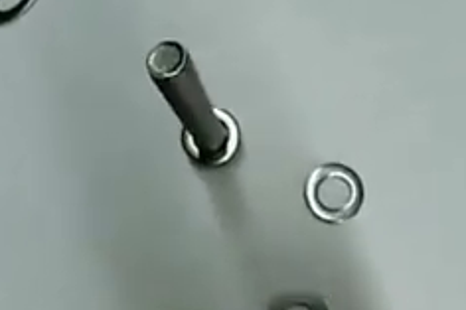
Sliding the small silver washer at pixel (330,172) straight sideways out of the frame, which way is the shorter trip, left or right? right
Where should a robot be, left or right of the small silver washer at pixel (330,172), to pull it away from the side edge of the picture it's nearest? left
